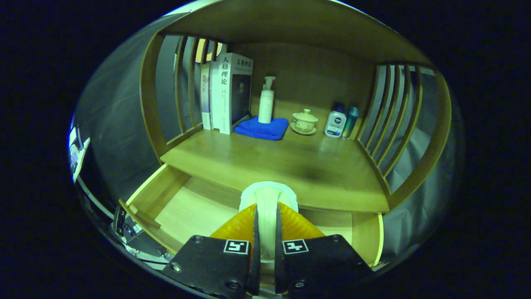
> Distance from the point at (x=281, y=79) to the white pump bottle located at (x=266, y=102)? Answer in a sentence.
The direct distance between the white pump bottle located at (x=266, y=102) and the point at (x=281, y=79) works out to 11.0 cm.
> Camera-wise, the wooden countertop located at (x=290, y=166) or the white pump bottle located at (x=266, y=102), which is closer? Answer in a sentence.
In the comparison between the wooden countertop located at (x=290, y=166) and the white pump bottle located at (x=266, y=102), the closer to the camera is the wooden countertop.
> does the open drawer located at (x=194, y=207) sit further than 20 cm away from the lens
Yes.
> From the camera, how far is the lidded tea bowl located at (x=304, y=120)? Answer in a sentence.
The z-distance from the camera to the lidded tea bowl located at (x=304, y=120) is 38.2 cm.
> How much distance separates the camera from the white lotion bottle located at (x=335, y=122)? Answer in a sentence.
The distance between the camera and the white lotion bottle located at (x=335, y=122) comes out to 39.9 cm.
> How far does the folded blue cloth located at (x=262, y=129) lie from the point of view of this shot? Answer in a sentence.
In this image, the depth of the folded blue cloth located at (x=262, y=129) is roughly 37.3 cm.
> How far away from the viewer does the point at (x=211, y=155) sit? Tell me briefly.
The point at (x=211, y=155) sits 27.8 cm from the camera.
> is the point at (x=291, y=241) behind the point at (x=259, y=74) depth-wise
No.
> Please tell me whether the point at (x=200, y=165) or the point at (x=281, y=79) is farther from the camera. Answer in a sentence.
Measured from the camera, the farther of the point at (x=200, y=165) and the point at (x=281, y=79) is the point at (x=281, y=79).
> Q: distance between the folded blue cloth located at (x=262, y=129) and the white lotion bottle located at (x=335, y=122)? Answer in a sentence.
The estimated distance from the white lotion bottle located at (x=335, y=122) to the folded blue cloth located at (x=262, y=129) is 24.4 cm.
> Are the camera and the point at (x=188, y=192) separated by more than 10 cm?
Yes.
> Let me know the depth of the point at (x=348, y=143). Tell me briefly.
The depth of the point at (x=348, y=143) is 40.4 cm.
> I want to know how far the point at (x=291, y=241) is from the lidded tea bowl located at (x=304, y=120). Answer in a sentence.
The distance separating the point at (x=291, y=241) and the lidded tea bowl located at (x=304, y=120) is roughly 37.1 cm.
